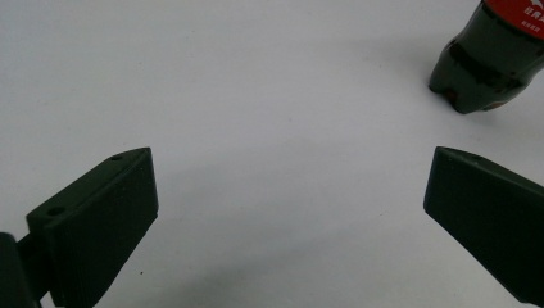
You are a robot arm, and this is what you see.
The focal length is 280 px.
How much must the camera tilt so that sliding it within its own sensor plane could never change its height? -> About 36°.
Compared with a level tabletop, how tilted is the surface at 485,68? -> About 87°.
